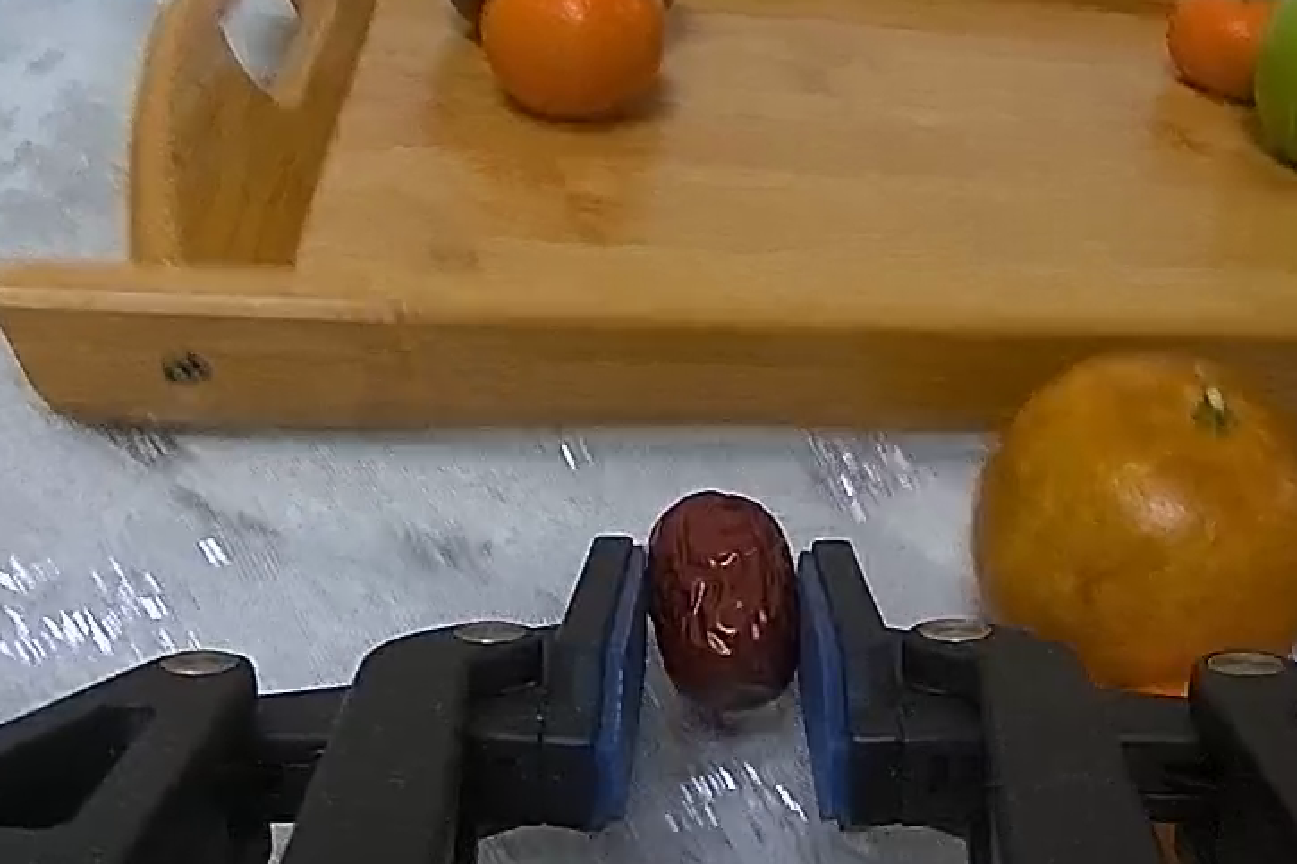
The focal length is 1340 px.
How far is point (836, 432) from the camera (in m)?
0.22
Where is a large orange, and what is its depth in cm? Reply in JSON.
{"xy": [1156, 537], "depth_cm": 16.6}
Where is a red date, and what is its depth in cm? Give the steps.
Pixel: (721, 600)
Opposite edges: (714, 492), (733, 718)
Size in pixels = sqrt((733 - 714)^2 + (718 - 492)^2) = 227 px
True size: about 2.6 cm
Distance from the camera = focal length * true size / size in pixels = 1340 * 2.6 / 227 = 15.3 cm
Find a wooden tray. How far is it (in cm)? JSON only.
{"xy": [915, 197], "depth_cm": 29.7}
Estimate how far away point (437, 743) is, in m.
0.08
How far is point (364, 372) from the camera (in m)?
0.20
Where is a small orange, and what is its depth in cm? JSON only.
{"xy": [1210, 40], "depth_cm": 38.2}
